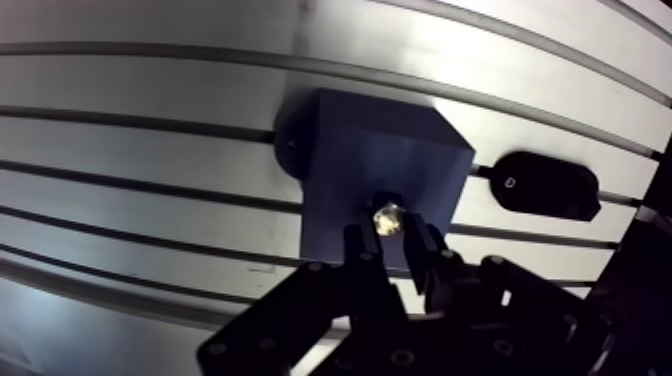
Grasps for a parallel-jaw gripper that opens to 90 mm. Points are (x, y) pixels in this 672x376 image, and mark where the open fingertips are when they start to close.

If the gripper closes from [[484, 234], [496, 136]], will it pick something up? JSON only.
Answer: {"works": false, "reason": "slips"}

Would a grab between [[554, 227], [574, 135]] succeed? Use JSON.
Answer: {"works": true}

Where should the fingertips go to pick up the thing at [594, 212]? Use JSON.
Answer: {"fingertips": [[525, 232], [584, 137]]}

